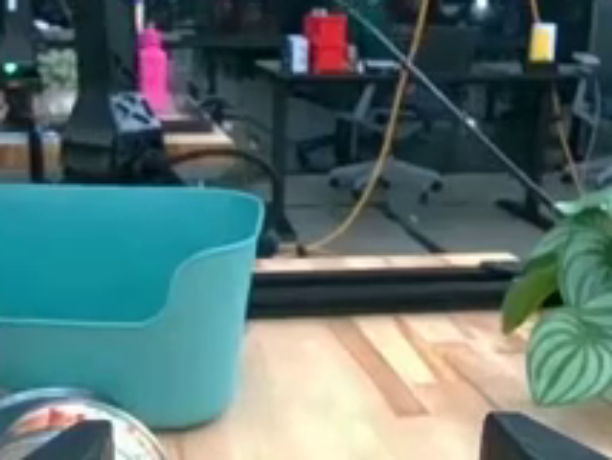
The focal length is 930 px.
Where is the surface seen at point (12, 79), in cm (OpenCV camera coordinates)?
(-57.6, -29.4, 182.2)

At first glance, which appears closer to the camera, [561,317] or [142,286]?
[561,317]

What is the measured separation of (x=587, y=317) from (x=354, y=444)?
0.519 ft

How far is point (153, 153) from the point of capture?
74.0cm

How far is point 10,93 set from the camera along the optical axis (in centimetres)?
181.9

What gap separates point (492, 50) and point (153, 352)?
4.20 metres

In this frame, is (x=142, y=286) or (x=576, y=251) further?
(x=142, y=286)

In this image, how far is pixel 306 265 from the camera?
2.971 ft

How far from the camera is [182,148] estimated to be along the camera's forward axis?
1688 mm

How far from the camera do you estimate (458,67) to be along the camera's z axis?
4.31 metres

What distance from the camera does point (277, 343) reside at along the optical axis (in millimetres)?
728

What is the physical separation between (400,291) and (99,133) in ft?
0.97

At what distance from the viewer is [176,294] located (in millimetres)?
540

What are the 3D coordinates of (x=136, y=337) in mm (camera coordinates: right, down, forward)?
(-101, 64, 547)

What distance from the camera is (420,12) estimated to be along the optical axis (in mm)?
4319

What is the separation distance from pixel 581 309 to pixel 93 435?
1.700ft

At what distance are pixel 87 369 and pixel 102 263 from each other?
161 mm

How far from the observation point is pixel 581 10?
15.294 ft

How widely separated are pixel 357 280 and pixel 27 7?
1299mm

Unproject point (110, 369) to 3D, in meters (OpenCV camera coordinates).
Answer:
(-0.118, 0.084, 0.552)
